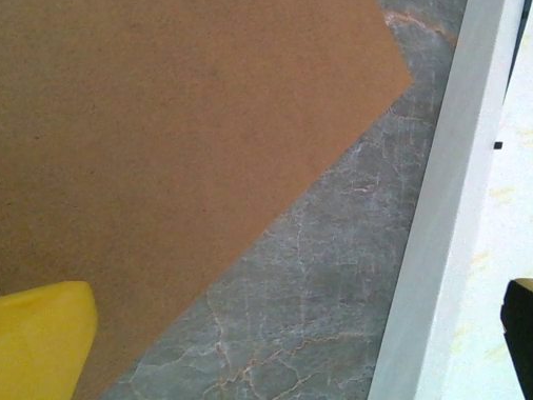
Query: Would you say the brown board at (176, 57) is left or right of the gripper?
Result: left
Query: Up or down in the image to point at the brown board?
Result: up
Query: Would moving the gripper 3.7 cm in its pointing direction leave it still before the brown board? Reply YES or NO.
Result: YES
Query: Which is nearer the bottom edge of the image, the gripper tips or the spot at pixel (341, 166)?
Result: the gripper tips
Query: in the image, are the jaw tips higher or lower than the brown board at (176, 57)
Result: lower
